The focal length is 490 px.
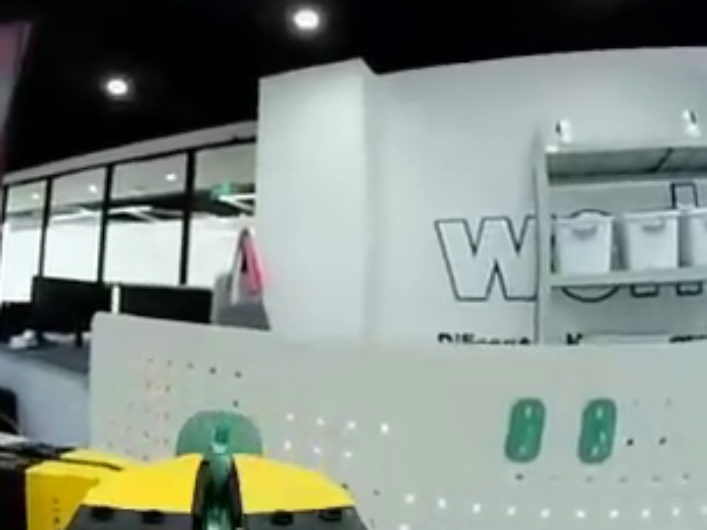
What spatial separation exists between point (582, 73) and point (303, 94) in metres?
1.745

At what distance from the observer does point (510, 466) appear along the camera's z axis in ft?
1.027

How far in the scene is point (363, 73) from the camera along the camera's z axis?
2819 millimetres

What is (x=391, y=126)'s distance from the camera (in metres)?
2.965

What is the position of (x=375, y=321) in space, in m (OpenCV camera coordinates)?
(0.132, 0.323, 2.815)

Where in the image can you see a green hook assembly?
(215, 435)

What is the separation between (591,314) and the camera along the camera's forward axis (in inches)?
95.83

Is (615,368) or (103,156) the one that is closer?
(615,368)

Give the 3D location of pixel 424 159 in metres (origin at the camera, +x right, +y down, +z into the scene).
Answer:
(0.437, -0.610, 2.867)

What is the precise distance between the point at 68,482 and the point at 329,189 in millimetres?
2710

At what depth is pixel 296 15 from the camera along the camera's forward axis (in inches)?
95.10

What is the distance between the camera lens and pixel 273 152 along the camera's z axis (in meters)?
2.922

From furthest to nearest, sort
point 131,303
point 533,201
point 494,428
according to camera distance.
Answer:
1. point 131,303
2. point 533,201
3. point 494,428

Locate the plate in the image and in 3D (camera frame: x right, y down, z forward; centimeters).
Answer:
(443, 470), at (7.1, 14.5, 33.0)

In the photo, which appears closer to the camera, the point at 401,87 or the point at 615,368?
the point at 615,368

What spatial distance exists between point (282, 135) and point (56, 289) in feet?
5.532

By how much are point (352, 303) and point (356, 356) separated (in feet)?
7.530

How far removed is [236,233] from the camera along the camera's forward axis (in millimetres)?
3827

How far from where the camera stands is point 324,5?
9.891ft
